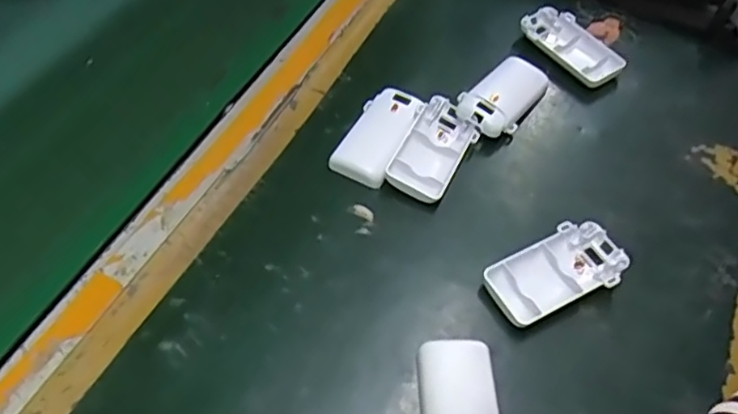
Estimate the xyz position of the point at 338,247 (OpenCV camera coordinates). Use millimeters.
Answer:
(-21, 28, 428)

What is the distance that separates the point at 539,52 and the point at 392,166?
206 millimetres

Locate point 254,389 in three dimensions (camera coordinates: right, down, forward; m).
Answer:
(-0.067, 0.107, 0.362)

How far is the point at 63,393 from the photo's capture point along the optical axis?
1.158 feet

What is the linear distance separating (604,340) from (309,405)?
191 millimetres

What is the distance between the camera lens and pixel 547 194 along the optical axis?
464 millimetres

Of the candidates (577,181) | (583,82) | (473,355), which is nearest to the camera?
(473,355)

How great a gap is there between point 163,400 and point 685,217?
38.5 centimetres

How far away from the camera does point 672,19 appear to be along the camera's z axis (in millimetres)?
599

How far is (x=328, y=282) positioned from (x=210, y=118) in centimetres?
19.5

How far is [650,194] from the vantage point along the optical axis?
18.71 inches

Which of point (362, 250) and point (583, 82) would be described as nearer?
point (362, 250)

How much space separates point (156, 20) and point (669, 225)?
1.551 feet

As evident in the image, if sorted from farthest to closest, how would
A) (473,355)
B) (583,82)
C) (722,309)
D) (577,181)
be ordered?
(583,82), (577,181), (722,309), (473,355)

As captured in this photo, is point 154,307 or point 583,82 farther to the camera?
point 583,82

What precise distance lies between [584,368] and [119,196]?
37.4 cm

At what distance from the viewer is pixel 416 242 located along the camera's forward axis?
435 millimetres

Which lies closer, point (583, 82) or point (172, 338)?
point (172, 338)

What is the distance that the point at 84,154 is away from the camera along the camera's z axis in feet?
1.65

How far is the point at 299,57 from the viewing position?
21.03 inches

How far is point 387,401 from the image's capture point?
0.36 m

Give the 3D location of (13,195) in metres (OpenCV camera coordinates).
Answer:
(-0.278, -0.009, 0.484)

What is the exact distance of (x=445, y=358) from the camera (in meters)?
0.37
